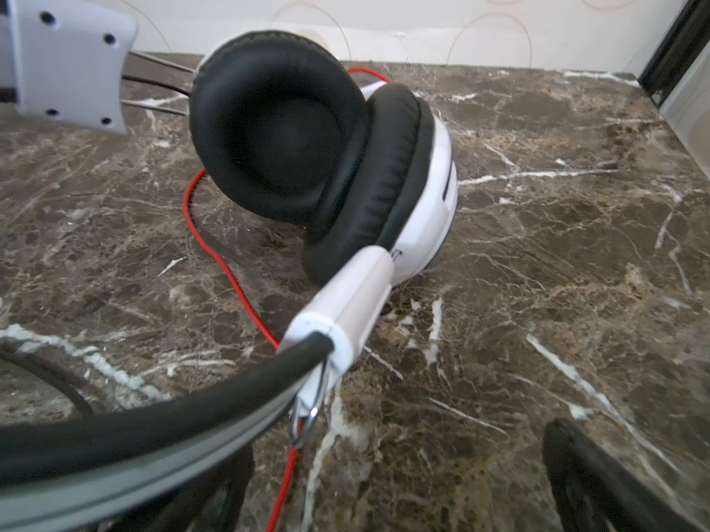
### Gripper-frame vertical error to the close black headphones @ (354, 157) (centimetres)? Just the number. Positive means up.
6.8

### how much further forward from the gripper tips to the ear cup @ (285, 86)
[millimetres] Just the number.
86

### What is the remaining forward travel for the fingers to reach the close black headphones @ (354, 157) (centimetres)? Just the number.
7.4

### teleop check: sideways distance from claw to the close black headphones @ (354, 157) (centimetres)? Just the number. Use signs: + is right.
-1.8

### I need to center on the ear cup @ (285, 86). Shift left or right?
left

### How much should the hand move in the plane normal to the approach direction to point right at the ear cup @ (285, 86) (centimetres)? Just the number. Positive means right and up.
[-4.7, 9.3]

